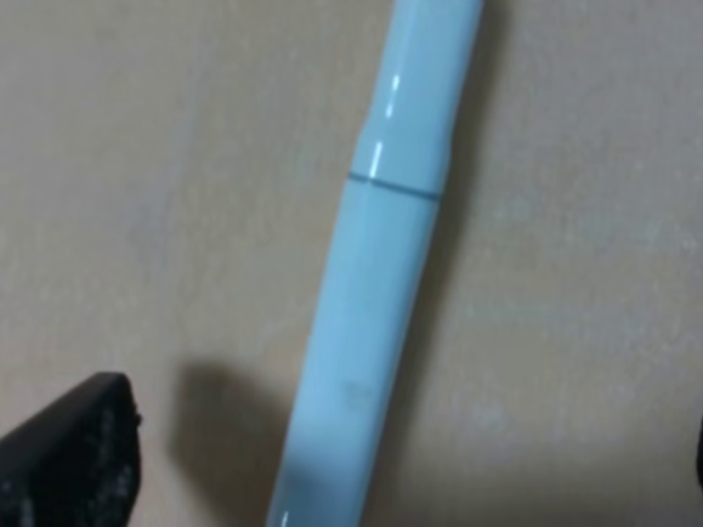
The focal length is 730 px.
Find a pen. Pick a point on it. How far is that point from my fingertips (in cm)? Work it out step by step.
Where the fingertips would meet: at (414, 427), depth: about 12.0 cm
Pen: at (378, 260), depth: about 11.2 cm
Forward = object depth - fingertip depth = 11.2 - 12.0 = -0.8 cm
Right of the fingertips: about -0.6 cm
Down from the fingertips: about -2.8 cm
Distance = sqrt(forward^2 + right^2 + down^2) = sqrt((-0.8)^2 + (-0.6)^2 + (-2.8)^2) = 3.0 cm
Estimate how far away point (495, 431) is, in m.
0.128
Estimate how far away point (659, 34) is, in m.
0.118
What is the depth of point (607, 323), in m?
0.124
